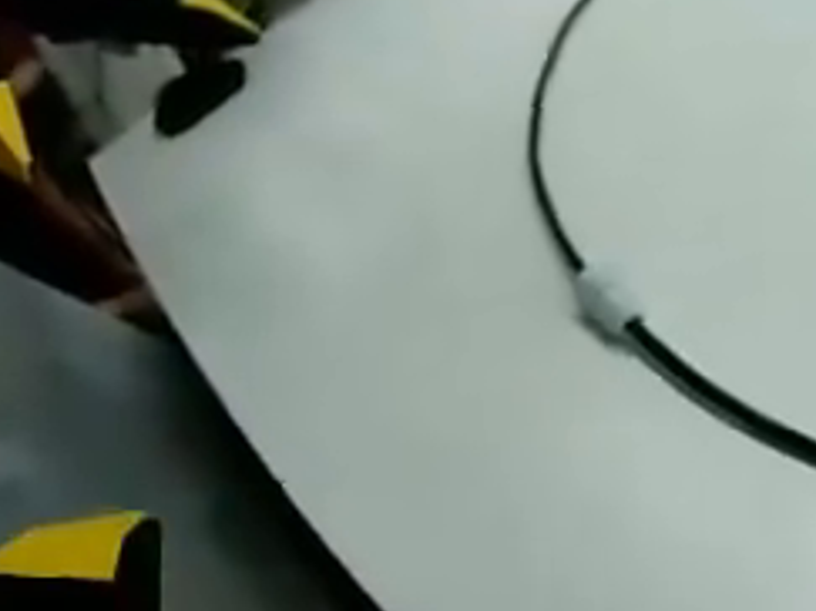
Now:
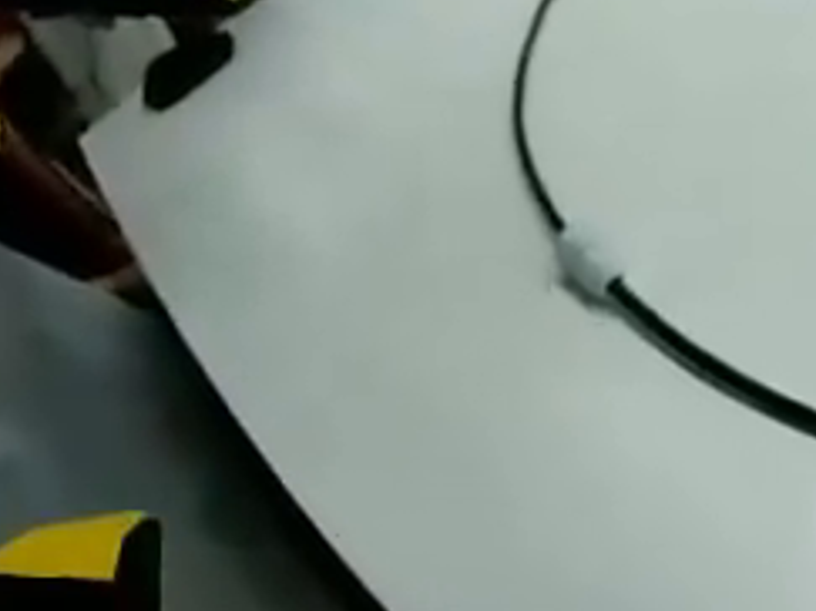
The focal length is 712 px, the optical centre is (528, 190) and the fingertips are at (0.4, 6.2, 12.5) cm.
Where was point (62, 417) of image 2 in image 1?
[75, 441]
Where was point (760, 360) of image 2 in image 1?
[773, 398]
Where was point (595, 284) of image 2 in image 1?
[614, 323]
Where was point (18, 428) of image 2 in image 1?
[30, 449]
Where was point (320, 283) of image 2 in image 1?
[335, 313]
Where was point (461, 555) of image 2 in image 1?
[474, 580]
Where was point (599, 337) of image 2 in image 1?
[615, 373]
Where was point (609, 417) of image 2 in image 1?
[620, 450]
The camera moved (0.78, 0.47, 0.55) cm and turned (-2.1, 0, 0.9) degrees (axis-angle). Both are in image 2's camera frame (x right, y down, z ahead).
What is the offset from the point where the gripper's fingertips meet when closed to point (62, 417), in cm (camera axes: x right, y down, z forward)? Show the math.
In image 1: (75, 441)
Lens distortion: too large to triangulate
Depth ≈ 26.7 cm
Right of the camera ≈ -21.7 cm
Down from the camera ≈ 10.6 cm
Offset = (right, down, depth) − fingertips = (-21.7, 10.6, 26.7) − (0.4, 6.2, 12.5) = (-22.1, 4.4, 14.2) cm
Between the fingers? no
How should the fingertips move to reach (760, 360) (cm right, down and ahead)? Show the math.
In image 1: (773, 398)
Lens distortion: too large to triangulate
Depth ≈ 24.7 cm
Right of the camera ≈ 8.5 cm
Down from the camera ≈ 6.3 cm
Offset = (right, down, depth) − fingertips = (8.5, 6.3, 24.7) − (0.4, 6.2, 12.5) = (8.1, 0.1, 12.2) cm
Between the fingers? no
